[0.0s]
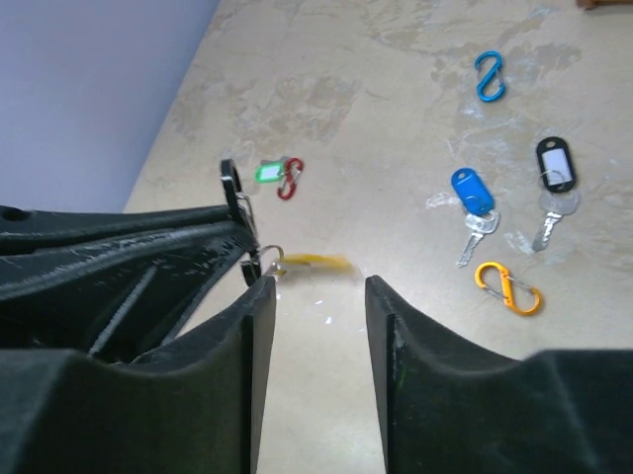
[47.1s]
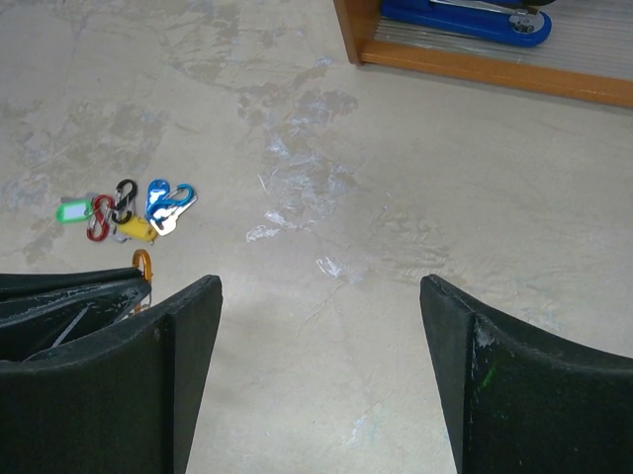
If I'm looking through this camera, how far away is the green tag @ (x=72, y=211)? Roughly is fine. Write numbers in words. forty-three centimetres
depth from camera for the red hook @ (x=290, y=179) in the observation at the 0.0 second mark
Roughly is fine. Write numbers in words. forty-five centimetres
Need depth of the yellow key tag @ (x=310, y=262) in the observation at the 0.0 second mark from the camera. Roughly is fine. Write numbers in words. forty-one centimetres
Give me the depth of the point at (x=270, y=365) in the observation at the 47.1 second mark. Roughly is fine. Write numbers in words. thirty-four centimetres
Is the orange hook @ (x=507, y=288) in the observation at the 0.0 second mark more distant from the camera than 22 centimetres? yes
